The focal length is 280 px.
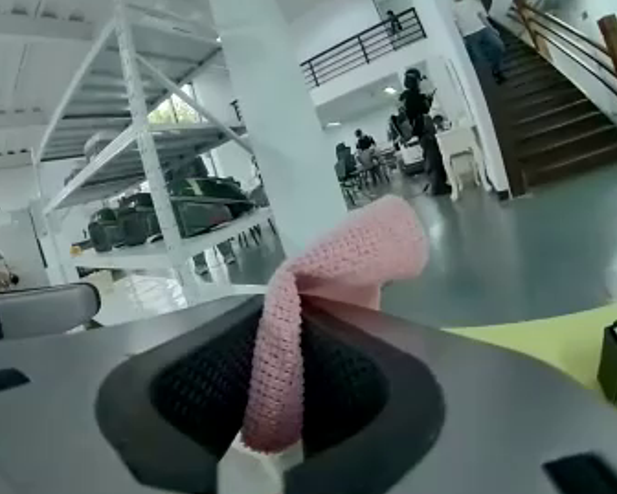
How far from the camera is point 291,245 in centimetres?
114.6

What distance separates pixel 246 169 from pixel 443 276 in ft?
17.174

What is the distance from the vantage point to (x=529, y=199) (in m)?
2.089

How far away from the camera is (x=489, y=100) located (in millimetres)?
2028

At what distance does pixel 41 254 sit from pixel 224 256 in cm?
349.4

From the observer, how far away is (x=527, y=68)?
2.769 metres

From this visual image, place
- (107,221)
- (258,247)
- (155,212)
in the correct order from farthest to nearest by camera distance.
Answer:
(258,247), (107,221), (155,212)

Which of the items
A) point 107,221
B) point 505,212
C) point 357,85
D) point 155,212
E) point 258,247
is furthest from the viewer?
point 357,85

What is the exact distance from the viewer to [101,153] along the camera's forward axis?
0.853 meters

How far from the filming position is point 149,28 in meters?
0.709

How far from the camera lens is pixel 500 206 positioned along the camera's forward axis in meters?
2.249

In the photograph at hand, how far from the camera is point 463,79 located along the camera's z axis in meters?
2.167

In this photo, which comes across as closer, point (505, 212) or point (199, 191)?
point (199, 191)

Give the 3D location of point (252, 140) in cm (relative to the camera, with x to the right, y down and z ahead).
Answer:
(-22.2, -41.7, 103.5)

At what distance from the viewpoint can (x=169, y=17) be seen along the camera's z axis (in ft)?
2.466

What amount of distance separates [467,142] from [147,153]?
2.993m

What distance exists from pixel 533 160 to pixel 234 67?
283.5 centimetres

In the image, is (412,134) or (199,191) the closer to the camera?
(199,191)

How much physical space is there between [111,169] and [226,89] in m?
6.578

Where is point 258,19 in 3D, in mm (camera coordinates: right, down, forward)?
(-193, -902, 857)

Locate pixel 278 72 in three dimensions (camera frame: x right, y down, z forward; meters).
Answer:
(-0.111, -0.674, 0.937)

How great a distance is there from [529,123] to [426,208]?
1.504 meters

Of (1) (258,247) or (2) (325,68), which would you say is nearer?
(1) (258,247)
